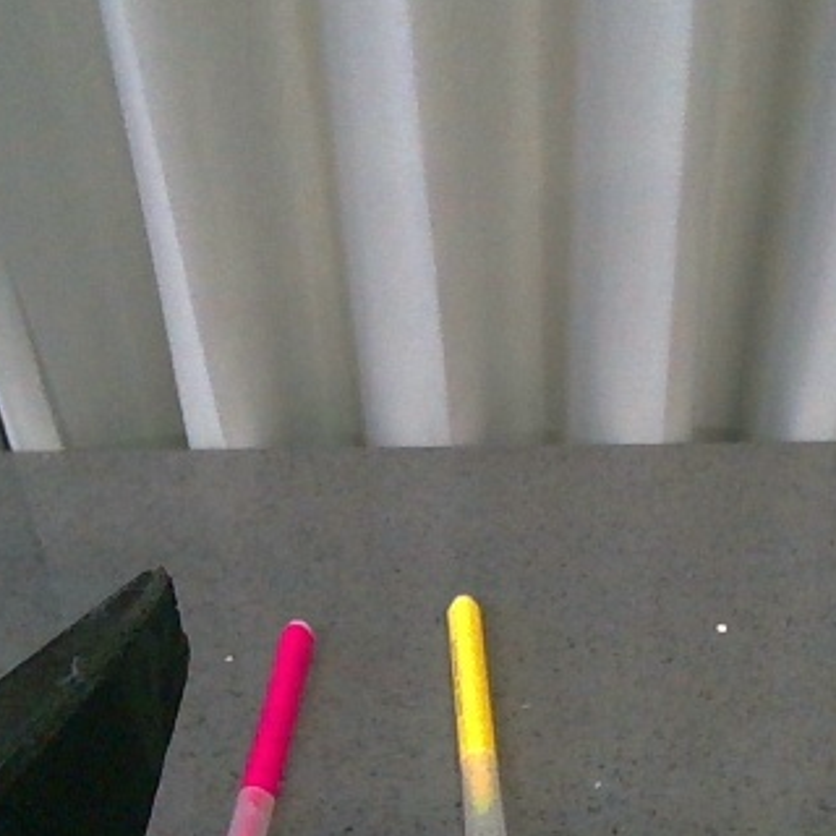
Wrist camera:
- Tool tip moves 40 cm along its heading. Still short of the pink pen afterwards?
Options: Yes | No
- No
- In the image seen by the wrist camera, must the arm shift upward or downward to aim at the pink pen?
Options: down | up
- down
- Give me the side offset to the pink pen, measured from the fingertips.
Options: 11.0 cm right | 11.0 cm left
- 11.0 cm left
